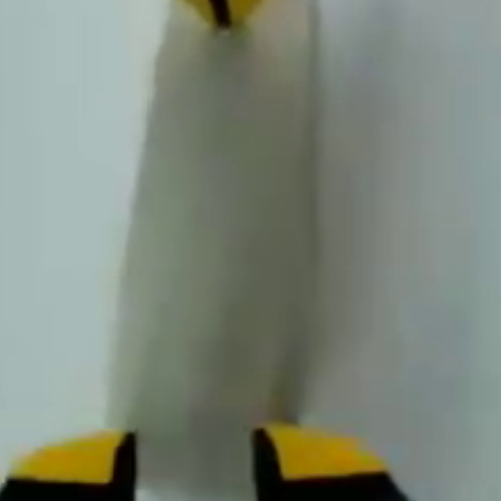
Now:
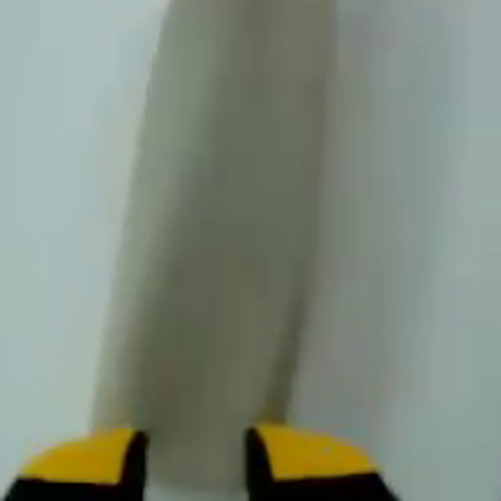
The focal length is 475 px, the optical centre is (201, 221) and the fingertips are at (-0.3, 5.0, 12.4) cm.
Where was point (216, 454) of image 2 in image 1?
[225, 457]
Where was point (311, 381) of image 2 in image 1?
[324, 386]
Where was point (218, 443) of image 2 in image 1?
[227, 446]
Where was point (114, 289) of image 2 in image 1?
[126, 307]
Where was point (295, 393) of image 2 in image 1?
[308, 397]
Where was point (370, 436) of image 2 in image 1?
[390, 441]
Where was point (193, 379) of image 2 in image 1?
[202, 383]
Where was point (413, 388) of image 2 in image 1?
[432, 394]
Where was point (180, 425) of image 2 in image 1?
[187, 429]
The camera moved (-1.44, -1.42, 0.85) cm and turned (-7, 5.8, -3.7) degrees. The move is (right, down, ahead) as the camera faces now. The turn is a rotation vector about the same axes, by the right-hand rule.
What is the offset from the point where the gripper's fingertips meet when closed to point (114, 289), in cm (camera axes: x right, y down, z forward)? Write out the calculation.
Match in image 1: (126, 307)
Lens distortion: small
Corrected for the turn = (126, 307) rotated by (7, -5.8, 3.7) degrees = (74, 243)
Disparity in y = 243 - 289 = -46 px
Pixels from centre = 243 - 221 = 22 px
Depth = (focal length * move down - pixels from centre * move ahead) / disparity = (475 * (-1.42) - 22 * 0.85) / (-46) = (-674.5 - 18.7) / (-46) = -693.2 / (-46) = 15.1 cm
Right of the camera = (x - centre x) * depth / focal length = (114 - 201) * 15.1 / 475 = -2.8 cm
Down from the camera = (y - centre y) * depth / focal length = (289 - 221) * 15.1 / 475 = 2.2 cm
Offset = (right, down, depth) - fingertips = (-2.8, 2.2, 15.1) - (-0.3, 5.0, 12.4) = (-2.5, -2.8, 2.7) cm
Is that point where the fingertips would close? no
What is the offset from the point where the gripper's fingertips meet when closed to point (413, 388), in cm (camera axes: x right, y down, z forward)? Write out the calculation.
Match in image 1: (432, 394)
Lens distortion: significant, but it mostly cancels in the depth
Corrected for the turn = (432, 394) rotated by (7, -5.8, 3.7) degrees = (359, 337)
Disparity in x = 359 - 413 = -54 px
Pixels from centre = 359 - 201 = 158 px
Depth = (focal length * move right - pixels from centre * move ahead) / disparity = (475 * (-1.44) - 158 * 0.85) / (-54) = (-684 - 134.3) / (-54) = -818.3 / (-54) = 15.2 cm
Right of the camera ~ 7.7 cm
Down from the camera ~ 6.0 cm
Offset = (right, down, depth) - fingertips = (7.7, 6.0, 15.2) - (-0.3, 5.0, 12.4) = (8.0, 1.0, 2.8) cm
Is that point where the fingertips would close? no
